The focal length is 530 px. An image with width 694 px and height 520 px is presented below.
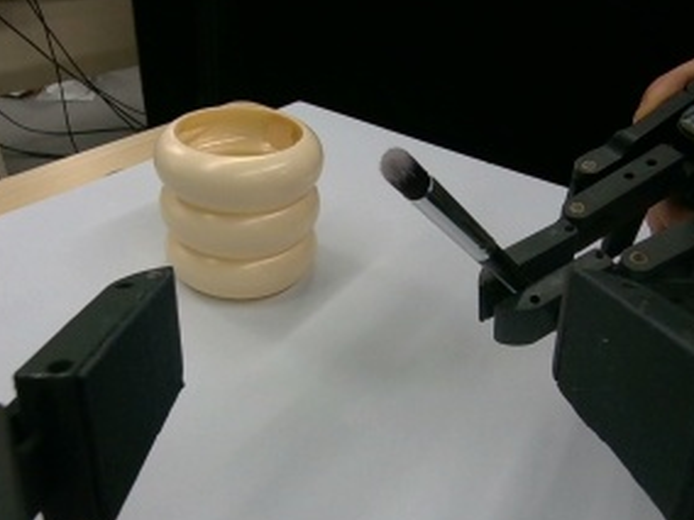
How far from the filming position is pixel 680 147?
201 mm

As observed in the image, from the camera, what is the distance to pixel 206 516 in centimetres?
22.4

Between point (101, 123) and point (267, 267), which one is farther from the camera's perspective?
point (101, 123)

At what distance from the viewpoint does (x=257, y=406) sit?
275mm

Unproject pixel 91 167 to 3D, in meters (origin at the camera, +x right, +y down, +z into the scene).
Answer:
(-0.254, -0.092, 0.518)

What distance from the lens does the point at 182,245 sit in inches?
12.93

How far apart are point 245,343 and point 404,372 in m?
0.094

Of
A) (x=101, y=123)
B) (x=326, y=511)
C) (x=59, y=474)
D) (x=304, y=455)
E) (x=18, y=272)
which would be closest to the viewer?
(x=59, y=474)

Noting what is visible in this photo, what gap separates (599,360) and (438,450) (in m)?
0.195

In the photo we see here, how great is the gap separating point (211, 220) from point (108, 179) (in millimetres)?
208

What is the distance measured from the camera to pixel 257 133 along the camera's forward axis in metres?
0.361

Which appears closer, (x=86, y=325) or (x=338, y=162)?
(x=86, y=325)

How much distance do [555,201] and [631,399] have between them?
453 mm

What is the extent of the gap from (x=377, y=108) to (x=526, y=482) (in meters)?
1.031

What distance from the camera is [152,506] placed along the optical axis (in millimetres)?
224

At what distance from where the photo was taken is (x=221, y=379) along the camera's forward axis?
0.286m

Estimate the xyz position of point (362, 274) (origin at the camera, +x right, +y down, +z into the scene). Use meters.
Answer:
(0.011, 0.010, 0.380)

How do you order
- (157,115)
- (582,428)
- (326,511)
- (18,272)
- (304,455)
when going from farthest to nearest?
(157,115) > (18,272) > (582,428) > (304,455) > (326,511)

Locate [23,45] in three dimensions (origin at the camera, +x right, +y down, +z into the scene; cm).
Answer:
(-92.0, -61.1, 146.4)

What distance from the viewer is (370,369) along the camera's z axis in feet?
0.999

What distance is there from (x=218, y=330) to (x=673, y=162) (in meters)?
0.243

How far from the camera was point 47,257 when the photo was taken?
0.358m
